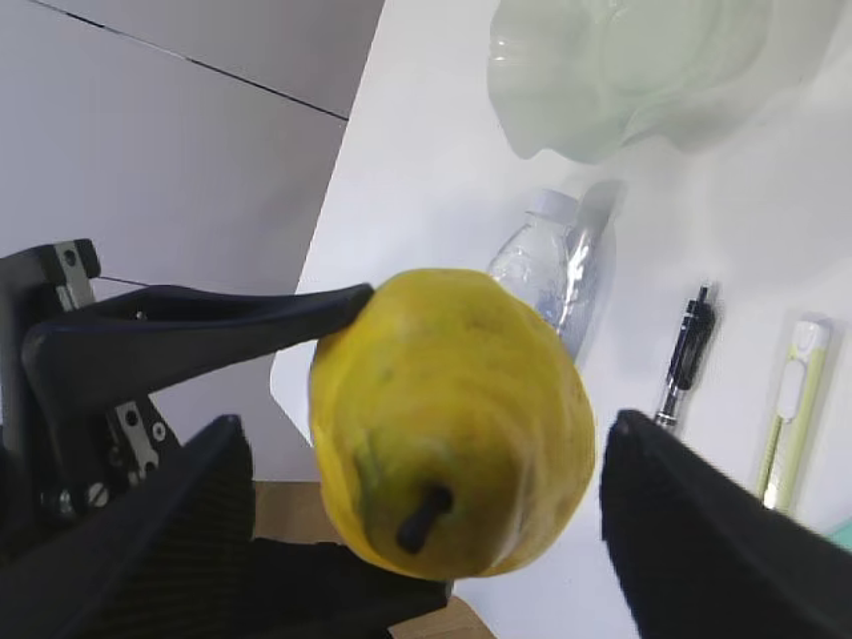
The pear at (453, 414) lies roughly 0.9 cm from the fingertips.
